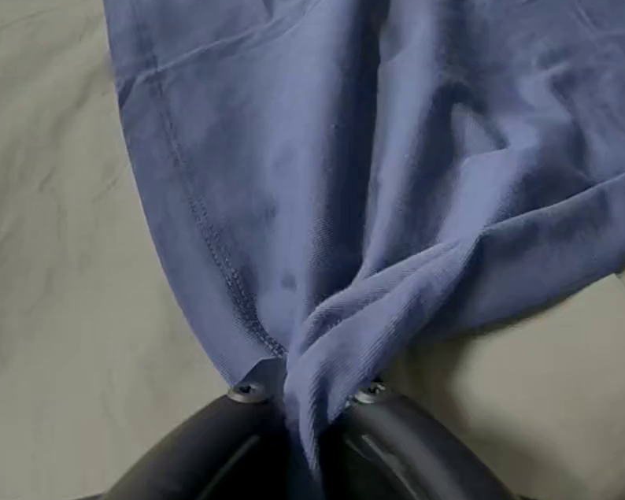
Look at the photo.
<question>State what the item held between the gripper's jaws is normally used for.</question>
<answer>Wearing as clothing</answer>
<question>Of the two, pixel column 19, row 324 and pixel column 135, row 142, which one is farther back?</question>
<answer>Farther: pixel column 135, row 142</answer>
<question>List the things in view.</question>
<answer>Blue garment, beige fabric, black gripper jaws, screws</answer>
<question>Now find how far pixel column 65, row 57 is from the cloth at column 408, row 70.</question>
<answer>Roughly 6.5 inches in a straight line.</answer>
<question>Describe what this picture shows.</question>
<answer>A black gripper is pinching the hem of a blue garment that lies on a wrinkled beige fabric surface.</answer>
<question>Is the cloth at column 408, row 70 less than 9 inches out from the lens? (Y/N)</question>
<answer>Y.</answer>
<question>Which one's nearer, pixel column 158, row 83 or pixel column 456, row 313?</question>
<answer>Pixel column 456, row 313, I think.</answer>
